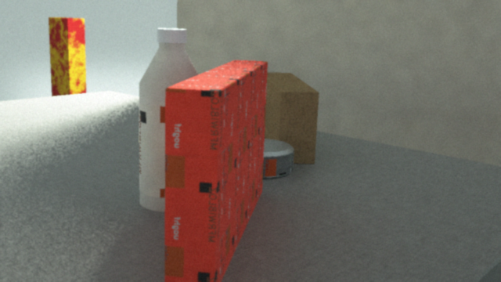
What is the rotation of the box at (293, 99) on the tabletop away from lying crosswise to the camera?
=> Roughly 85°
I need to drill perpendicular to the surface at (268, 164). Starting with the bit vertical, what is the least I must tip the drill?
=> Roughly 90°
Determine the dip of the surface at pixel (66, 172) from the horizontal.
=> Roughly 0°
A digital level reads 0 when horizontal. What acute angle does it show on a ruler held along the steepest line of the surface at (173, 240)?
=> Roughly 90°
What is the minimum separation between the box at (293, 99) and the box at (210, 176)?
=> Roughly 131 mm
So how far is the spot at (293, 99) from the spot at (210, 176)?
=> Roughly 391 mm
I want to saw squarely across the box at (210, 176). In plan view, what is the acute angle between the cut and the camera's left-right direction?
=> Roughly 8°
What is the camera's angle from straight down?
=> Roughly 77°
